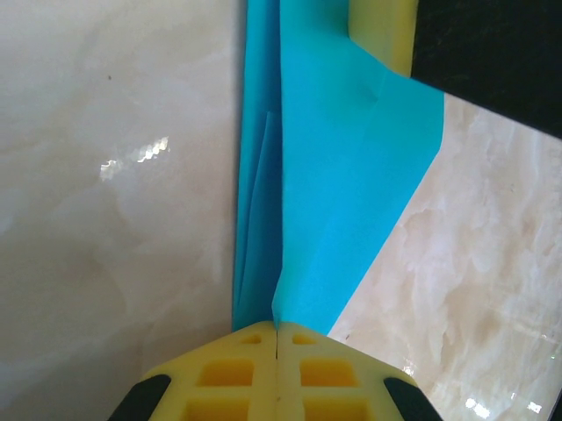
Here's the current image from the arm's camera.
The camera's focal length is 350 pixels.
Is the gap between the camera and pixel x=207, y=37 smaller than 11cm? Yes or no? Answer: Yes
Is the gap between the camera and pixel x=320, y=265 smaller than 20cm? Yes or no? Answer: Yes
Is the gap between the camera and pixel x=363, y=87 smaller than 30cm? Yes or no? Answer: Yes
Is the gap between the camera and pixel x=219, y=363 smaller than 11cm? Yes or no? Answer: Yes
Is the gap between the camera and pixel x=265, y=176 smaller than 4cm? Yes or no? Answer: No
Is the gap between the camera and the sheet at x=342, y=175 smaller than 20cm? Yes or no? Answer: Yes
